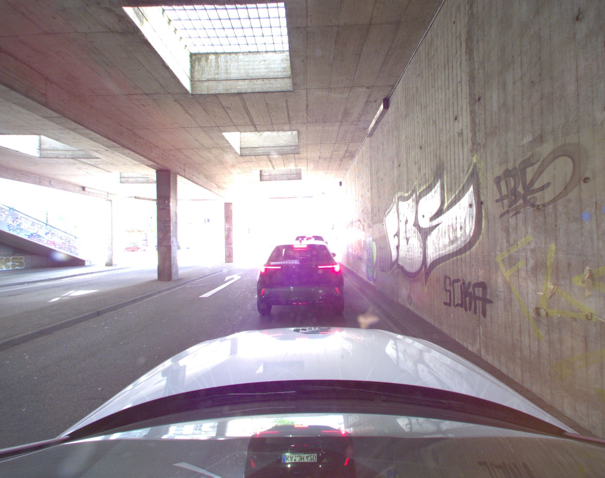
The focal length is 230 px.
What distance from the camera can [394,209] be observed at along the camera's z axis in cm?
538

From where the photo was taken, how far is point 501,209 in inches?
94.6

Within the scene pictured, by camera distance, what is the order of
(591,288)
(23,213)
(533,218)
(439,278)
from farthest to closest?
(23,213), (439,278), (533,218), (591,288)

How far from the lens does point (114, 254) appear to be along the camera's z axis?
52.9 ft

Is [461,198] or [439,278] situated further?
[439,278]

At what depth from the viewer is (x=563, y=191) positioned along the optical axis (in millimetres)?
1796

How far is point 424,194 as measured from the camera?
13.2 feet

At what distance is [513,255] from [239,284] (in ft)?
23.5

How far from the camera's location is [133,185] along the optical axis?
533 inches

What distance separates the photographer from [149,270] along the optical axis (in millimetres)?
13741

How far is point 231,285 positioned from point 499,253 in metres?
7.35

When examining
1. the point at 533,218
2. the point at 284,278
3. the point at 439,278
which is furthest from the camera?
the point at 284,278

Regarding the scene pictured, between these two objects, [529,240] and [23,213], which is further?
[23,213]

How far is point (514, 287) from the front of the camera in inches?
88.0

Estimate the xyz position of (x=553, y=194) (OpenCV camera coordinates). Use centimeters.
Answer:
(210, -37, 188)

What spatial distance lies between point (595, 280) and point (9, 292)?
13470 mm

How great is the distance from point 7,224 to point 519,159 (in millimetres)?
19432

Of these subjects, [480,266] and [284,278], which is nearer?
[480,266]

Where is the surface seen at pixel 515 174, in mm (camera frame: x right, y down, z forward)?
(2095, -629, 2218)

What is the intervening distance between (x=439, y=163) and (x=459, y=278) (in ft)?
5.66

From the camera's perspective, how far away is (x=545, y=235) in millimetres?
1927

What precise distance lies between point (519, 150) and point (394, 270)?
366 cm

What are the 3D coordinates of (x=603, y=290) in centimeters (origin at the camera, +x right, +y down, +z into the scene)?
(210, 35, 155)
